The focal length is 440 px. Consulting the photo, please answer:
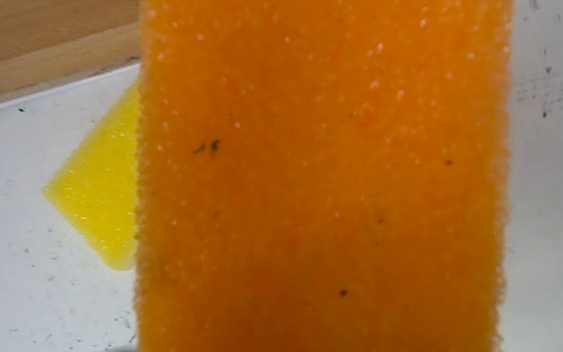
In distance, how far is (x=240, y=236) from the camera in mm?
78

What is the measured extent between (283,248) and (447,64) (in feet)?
0.135

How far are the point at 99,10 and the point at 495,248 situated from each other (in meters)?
0.300

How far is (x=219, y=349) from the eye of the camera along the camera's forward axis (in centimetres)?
7.8

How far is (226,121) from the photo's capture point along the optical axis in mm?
78

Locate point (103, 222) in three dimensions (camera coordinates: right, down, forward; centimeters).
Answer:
(-10.3, 2.6, 26.7)

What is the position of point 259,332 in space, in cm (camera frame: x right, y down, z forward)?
(-0.3, 2.5, 7.7)

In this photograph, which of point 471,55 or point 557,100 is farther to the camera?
point 557,100

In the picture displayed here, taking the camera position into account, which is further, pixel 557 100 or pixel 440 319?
pixel 557 100

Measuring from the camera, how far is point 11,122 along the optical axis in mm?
319

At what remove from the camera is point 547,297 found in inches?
8.86

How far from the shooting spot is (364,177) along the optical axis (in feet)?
0.247

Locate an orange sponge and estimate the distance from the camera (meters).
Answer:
(324, 202), 0.076 meters

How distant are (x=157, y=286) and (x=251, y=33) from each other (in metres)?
0.045

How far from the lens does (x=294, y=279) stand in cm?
7.6

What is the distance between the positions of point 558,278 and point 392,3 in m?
0.214

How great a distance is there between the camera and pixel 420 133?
74 millimetres

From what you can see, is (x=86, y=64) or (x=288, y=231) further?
(x=86, y=64)
